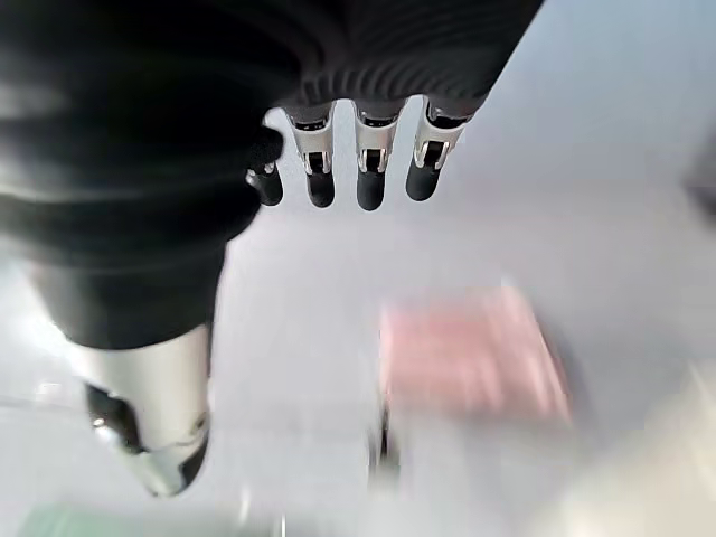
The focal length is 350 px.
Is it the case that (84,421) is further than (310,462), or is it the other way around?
(84,421)

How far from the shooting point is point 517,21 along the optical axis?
0.072 metres

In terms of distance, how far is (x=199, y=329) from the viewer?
0.091m

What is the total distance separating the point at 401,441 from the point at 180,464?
630mm

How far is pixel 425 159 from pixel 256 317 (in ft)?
2.983

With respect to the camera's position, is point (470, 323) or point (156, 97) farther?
point (470, 323)

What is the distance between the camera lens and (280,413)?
2.523 feet

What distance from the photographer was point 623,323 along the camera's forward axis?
29.69 inches

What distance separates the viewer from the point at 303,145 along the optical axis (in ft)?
0.502

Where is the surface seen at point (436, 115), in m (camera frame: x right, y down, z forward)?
(0.036, -0.064, 0.134)

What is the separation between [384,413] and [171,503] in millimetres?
437

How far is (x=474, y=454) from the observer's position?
0.633 meters

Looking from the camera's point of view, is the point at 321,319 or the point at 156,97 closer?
the point at 156,97

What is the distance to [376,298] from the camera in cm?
96.9

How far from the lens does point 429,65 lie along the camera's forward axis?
80mm

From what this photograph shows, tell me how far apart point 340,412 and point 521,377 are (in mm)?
360

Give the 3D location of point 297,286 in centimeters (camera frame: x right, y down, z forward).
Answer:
(-13.4, 0.6, 107.4)

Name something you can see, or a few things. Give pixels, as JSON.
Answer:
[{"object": "towel", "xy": [470, 354]}]
